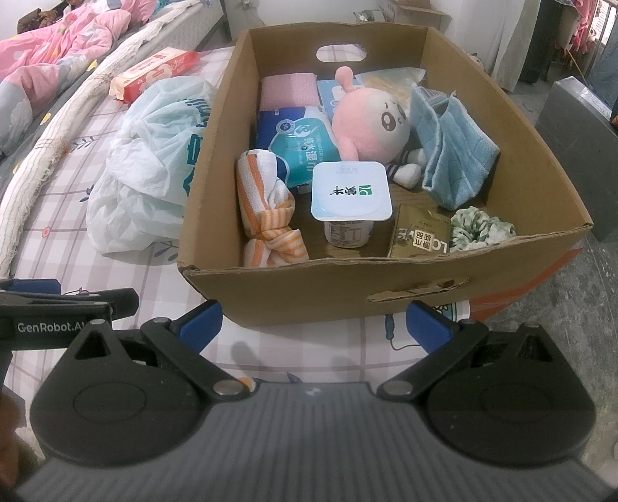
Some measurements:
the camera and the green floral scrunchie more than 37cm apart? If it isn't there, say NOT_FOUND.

no

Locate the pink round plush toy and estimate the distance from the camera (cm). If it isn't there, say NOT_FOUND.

(367,124), 27.5cm

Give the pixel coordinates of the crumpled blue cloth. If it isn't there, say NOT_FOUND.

(452,155)

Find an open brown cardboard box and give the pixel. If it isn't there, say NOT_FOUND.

(386,294)

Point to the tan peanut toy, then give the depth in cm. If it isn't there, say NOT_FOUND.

NOT_FOUND

